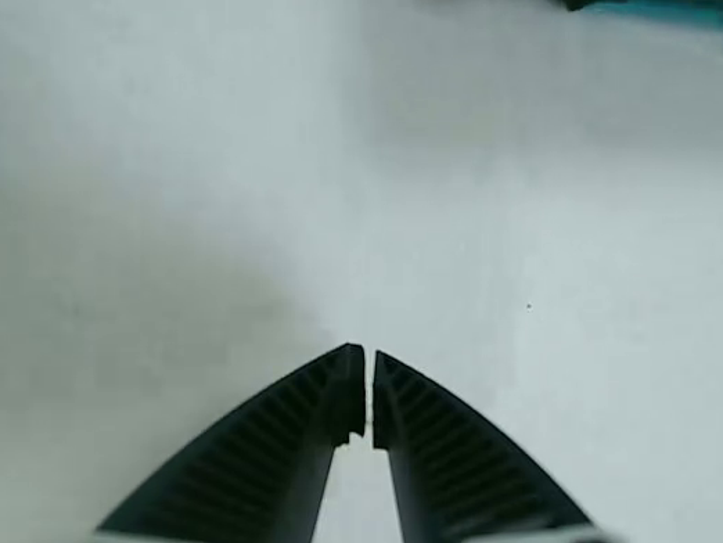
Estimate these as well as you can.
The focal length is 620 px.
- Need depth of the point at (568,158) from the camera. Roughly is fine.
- 16cm
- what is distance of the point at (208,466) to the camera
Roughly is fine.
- 10cm
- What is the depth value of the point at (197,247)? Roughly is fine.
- 15cm
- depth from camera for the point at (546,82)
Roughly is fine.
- 16cm
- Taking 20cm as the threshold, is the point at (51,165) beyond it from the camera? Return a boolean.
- false
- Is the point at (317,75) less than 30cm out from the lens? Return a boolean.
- true
